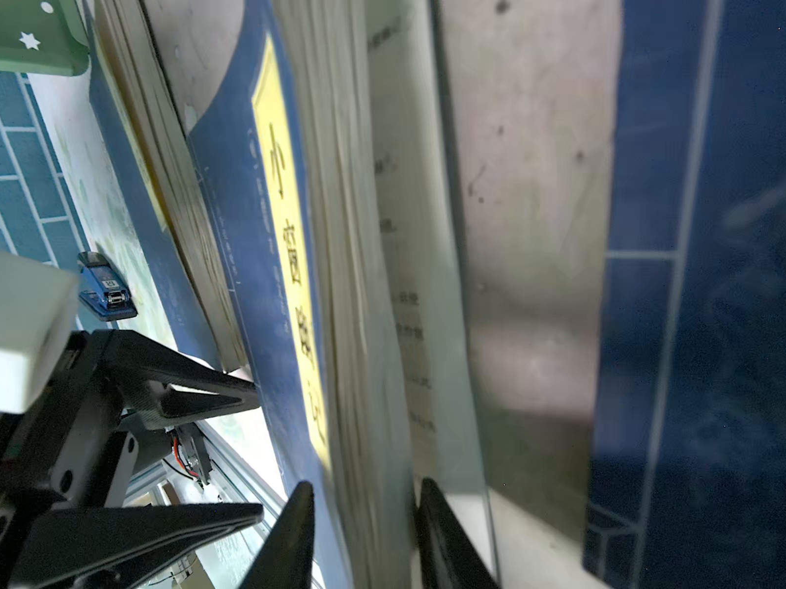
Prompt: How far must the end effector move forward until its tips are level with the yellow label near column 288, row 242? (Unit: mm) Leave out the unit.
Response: 24

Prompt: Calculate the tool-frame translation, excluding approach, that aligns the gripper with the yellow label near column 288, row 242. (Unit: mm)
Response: left by 17, up by 62

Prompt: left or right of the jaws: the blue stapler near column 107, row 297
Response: left

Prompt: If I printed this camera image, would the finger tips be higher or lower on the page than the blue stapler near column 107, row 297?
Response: lower

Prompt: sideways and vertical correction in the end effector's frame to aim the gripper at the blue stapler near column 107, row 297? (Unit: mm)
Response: left by 288, down by 76

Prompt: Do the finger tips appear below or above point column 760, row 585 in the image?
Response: above

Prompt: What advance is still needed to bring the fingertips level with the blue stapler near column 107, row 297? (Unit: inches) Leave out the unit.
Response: 11.4

